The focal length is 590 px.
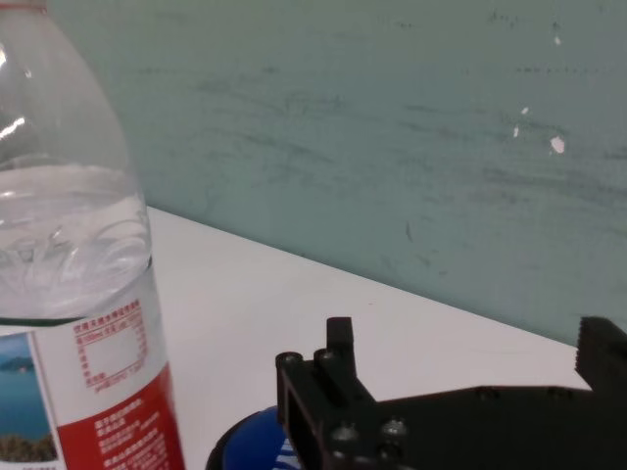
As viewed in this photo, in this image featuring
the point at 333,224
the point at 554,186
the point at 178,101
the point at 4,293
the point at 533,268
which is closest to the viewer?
the point at 4,293

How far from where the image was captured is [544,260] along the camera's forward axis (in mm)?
375

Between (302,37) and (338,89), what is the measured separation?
0.05 m

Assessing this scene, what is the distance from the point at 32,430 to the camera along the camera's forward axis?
0.17 metres

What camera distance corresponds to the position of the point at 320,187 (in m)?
0.50

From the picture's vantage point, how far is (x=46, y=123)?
16.0 centimetres

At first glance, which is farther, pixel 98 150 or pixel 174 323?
pixel 174 323

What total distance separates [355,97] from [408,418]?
36.3 cm

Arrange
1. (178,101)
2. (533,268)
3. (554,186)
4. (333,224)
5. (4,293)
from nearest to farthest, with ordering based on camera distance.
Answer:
(4,293), (554,186), (533,268), (333,224), (178,101)

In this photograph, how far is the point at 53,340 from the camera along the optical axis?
0.530 feet

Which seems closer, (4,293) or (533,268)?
(4,293)

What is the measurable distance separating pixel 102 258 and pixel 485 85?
0.917ft

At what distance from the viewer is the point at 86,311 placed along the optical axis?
0.17 meters

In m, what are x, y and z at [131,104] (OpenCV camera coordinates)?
(-0.219, -0.160, 0.685)

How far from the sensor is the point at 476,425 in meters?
0.11

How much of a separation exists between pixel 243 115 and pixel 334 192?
126mm

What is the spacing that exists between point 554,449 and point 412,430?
0.079ft

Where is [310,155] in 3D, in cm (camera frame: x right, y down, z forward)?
(-1.0, -7.4, 49.8)

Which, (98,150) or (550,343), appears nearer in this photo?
(98,150)

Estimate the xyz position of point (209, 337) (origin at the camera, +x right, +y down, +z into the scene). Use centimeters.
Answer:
(-7.7, 6.4, 40.4)

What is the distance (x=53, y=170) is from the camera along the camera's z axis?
0.525 feet

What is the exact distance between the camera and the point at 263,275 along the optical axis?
500 millimetres

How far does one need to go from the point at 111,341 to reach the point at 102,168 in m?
0.05
